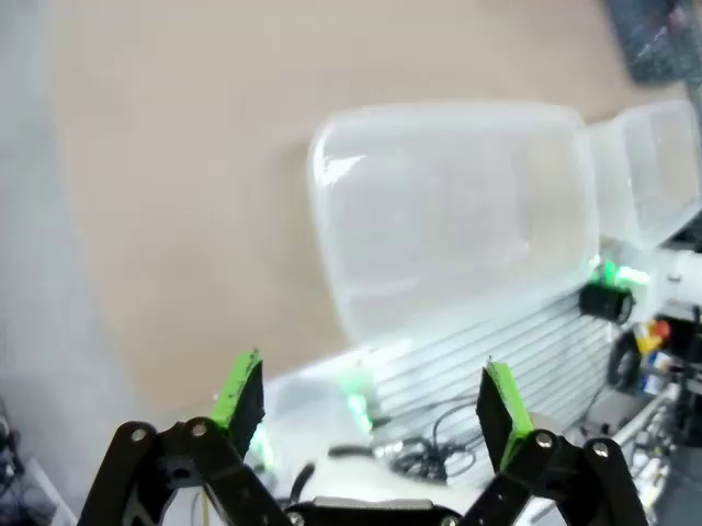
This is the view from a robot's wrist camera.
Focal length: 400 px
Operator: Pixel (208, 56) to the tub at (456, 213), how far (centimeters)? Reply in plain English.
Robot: approx 33.7 cm
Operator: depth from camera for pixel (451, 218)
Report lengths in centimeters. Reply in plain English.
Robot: Somewhere near 47.0 cm.
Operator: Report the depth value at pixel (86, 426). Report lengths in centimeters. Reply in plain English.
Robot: About 80.6 cm from the camera.
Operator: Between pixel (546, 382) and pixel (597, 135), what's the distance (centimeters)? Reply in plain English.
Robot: Around 52.7 cm.
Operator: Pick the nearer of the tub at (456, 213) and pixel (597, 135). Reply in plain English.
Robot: It's the tub at (456, 213).
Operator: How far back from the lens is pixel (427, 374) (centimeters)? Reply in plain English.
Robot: 66.2 cm.
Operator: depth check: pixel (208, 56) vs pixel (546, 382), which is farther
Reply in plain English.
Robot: Pixel (546, 382), I'd say.
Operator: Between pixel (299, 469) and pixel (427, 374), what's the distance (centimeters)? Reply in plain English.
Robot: About 31.8 cm, straight-line.
